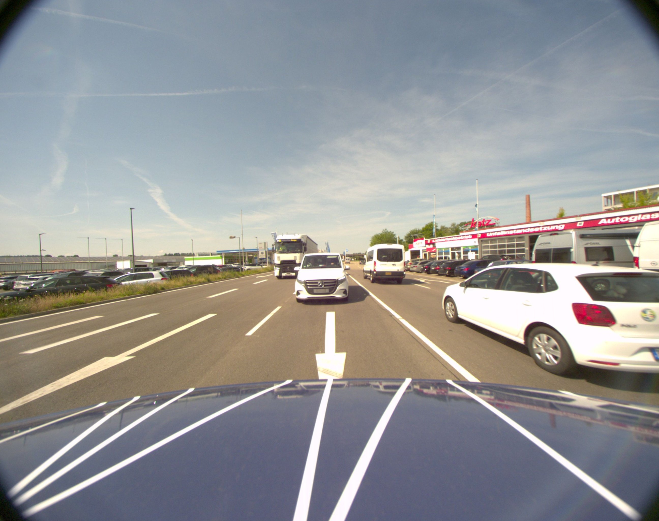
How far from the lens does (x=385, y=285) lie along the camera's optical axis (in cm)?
1509

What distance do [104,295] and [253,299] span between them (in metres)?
6.12

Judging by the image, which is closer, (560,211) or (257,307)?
(257,307)

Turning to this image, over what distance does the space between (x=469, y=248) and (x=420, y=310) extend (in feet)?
104

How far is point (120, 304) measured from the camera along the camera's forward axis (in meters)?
9.60

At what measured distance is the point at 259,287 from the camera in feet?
48.7

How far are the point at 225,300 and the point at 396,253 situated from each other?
29.7 feet

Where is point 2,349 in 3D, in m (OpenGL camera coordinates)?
(-6.73, -1.78, -4.74)

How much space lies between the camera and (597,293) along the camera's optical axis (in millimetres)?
2761

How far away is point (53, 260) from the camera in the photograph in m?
60.8

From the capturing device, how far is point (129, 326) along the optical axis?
628 centimetres

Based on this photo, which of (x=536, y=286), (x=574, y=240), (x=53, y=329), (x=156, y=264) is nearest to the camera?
(x=536, y=286)

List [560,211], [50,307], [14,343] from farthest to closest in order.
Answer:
[560,211] → [50,307] → [14,343]

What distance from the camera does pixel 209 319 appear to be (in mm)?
6890

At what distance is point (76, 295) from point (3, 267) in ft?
262

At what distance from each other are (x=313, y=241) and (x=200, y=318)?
2170 centimetres

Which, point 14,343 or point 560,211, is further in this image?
point 560,211

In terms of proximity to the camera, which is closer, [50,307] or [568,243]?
[50,307]

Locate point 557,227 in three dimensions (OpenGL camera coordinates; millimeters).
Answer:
(23765, 3734, -24212)

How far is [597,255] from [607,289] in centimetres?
1188

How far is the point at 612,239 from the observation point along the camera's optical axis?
9118 mm

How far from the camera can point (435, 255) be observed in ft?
157

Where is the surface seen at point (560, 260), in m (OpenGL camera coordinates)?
(10.91, 0.14, -10.98)
